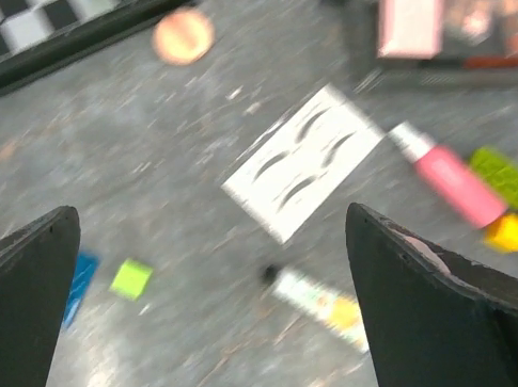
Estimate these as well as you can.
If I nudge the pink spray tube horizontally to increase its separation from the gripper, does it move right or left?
Right
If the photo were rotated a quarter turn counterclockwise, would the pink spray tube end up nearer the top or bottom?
Top
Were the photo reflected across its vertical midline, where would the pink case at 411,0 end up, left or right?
Left
